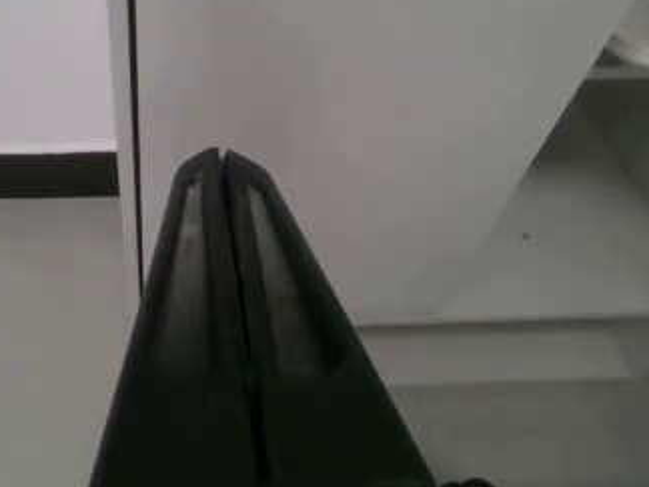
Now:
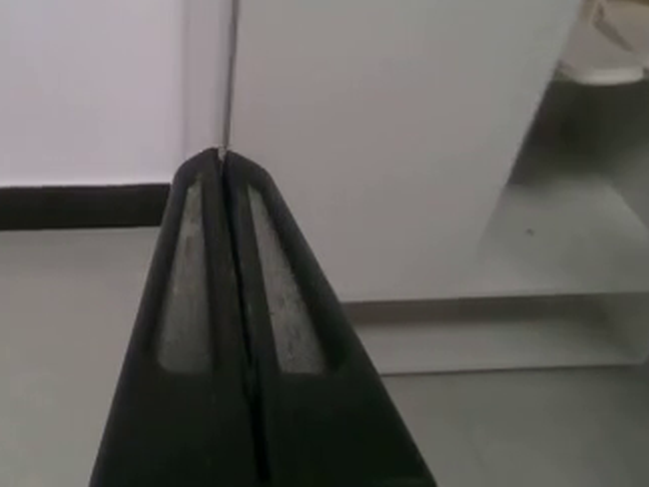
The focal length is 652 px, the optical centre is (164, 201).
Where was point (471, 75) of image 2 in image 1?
[472, 76]
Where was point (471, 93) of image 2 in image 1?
[471, 99]
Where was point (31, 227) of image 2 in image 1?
out of view
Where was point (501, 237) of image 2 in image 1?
[502, 241]
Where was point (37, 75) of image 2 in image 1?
out of view
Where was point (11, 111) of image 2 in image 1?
out of view
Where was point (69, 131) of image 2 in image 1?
out of view
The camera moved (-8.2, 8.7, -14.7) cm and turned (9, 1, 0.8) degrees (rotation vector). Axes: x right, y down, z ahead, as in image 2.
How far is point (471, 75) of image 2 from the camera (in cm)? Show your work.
Same point in image 1: (472, 76)
Lens distortion: small
Corrected for the turn = (472, 76) rotated by (-9, -1, -0.8) degrees = (452, 176)
Shift in y = 176 - 75 = 101 px
Pixels from centre = 176 - 201 = -25 px
Depth = (focal length * move down - pixels from centre * move ahead) / shift = (652 * 8.7 - (-25) * (-14.7)) / 101 = (5672.4 - 367.5) / 101 = 5304.9 / 101 = 52.5 cm
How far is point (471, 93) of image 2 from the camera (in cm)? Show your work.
Same point in image 1: (471, 99)
Lens distortion: small
Corrected for the turn = (471, 99) rotated by (-9, -1, -0.8) degrees = (453, 199)
Shift in y = 199 - 93 = 106 px
Pixels from centre = 199 - 201 = -2 px
Depth = (focal length * move down - pixels from centre * move ahead) / shift = (652 * 8.7 - (-2) * (-14.7)) / 106 = (5672.4 - 29.4) / 106 = 5643 / 106 = 53.2 cm
